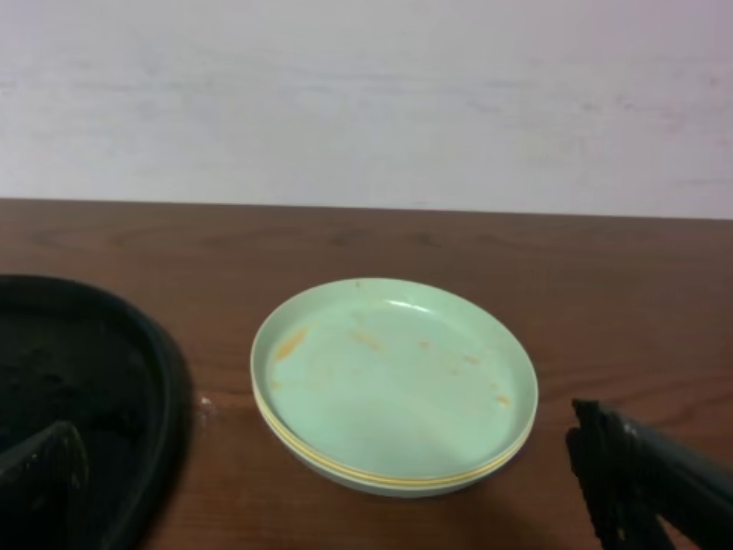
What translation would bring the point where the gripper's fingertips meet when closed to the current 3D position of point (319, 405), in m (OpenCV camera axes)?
(-0.020, 0.050, 0.225)

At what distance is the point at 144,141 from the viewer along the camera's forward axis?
559mm

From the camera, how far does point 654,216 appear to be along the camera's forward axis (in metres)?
0.66

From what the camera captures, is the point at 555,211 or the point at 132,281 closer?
the point at 132,281

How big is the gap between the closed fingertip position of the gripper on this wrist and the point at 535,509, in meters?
0.23

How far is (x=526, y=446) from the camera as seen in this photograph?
319 mm

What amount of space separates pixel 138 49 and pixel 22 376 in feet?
1.20

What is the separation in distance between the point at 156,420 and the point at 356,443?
0.12 meters

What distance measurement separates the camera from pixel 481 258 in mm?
529

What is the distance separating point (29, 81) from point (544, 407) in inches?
23.92

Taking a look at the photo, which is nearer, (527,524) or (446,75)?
(527,524)

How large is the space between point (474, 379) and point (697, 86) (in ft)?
1.51

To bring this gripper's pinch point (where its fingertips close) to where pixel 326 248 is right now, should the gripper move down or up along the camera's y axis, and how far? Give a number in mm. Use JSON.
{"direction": "up", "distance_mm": 63}

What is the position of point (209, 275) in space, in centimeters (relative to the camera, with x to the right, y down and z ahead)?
(-14.9, 0.1, 46.0)

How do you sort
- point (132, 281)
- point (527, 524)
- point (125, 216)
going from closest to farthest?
point (527, 524) < point (132, 281) < point (125, 216)

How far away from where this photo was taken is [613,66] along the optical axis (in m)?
0.56

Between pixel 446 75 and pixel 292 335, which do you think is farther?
pixel 446 75

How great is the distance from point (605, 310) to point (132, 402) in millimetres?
399

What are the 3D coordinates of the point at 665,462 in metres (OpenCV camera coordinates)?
(0.043, 0.027, 0.076)

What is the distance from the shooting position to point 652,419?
351 mm

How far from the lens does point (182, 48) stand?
511 millimetres

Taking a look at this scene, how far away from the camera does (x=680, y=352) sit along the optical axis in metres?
0.42

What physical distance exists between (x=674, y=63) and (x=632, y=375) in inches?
14.64

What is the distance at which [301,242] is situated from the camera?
0.53m

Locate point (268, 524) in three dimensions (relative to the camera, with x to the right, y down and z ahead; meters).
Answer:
(-0.052, 0.132, 0.257)

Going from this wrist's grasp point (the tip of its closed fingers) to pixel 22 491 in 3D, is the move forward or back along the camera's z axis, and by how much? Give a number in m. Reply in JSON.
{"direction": "back", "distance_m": 0.023}

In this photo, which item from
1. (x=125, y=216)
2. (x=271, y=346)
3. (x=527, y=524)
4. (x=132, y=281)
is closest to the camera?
(x=527, y=524)
